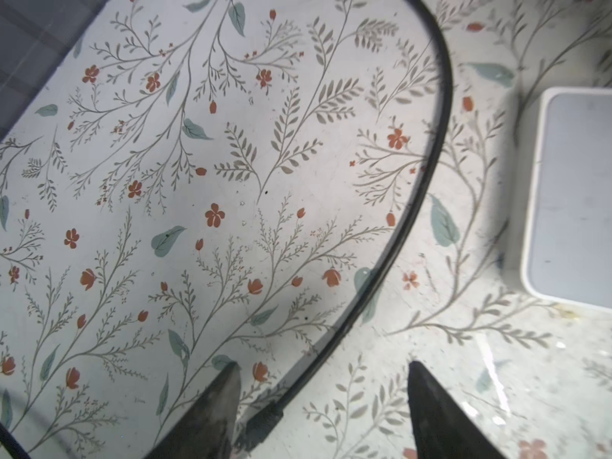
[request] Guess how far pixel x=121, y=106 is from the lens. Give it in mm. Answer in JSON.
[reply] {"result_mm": 244}
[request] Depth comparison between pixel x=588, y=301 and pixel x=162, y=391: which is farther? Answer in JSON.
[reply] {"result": "pixel x=162, y=391"}
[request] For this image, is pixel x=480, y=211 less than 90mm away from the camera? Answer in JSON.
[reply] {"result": false}
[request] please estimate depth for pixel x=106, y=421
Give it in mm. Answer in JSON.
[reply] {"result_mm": 209}
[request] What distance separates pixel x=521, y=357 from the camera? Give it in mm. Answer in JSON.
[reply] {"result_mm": 135}
